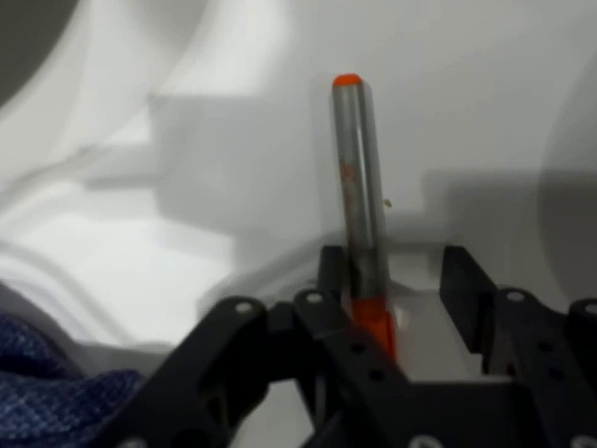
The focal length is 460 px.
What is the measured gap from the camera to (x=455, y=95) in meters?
0.16

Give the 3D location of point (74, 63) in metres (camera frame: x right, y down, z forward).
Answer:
(-0.073, -0.053, 0.152)

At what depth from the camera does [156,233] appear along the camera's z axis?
17.2 centimetres

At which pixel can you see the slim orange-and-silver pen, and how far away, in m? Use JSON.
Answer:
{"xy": [360, 186], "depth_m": 0.162}

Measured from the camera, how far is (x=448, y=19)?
15.2 centimetres

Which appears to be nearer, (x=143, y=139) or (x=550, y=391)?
(x=550, y=391)

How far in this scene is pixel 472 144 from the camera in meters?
0.17

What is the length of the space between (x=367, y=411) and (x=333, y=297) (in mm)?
50

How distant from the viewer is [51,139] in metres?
0.16

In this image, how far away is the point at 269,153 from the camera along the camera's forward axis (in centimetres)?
16.4

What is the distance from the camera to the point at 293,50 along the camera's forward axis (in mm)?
154

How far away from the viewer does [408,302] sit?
0.19m

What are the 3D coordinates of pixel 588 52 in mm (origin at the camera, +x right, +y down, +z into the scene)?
(101, -60, 157)

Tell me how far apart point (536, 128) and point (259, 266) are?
0.12 m

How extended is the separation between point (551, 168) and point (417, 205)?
0.05 metres

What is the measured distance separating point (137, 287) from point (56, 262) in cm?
3.1

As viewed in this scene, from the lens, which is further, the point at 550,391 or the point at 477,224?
the point at 477,224
